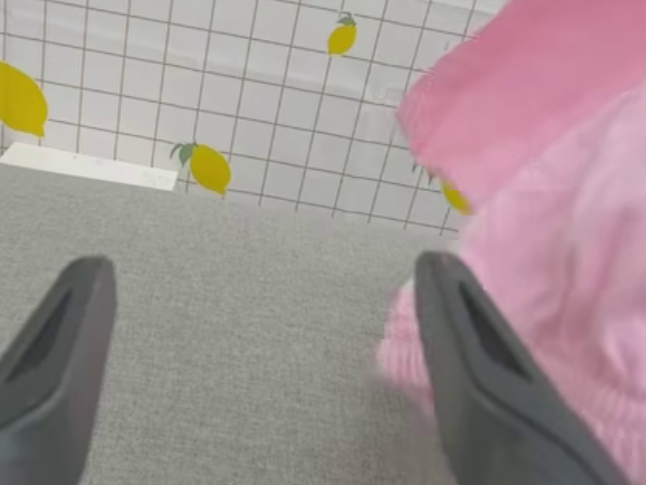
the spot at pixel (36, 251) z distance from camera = 35.0 cm
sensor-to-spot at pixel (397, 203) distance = 99.0 cm
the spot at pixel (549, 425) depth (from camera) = 7.9 cm
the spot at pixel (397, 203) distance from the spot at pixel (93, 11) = 44.7 cm
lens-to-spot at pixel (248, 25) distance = 87.3 cm
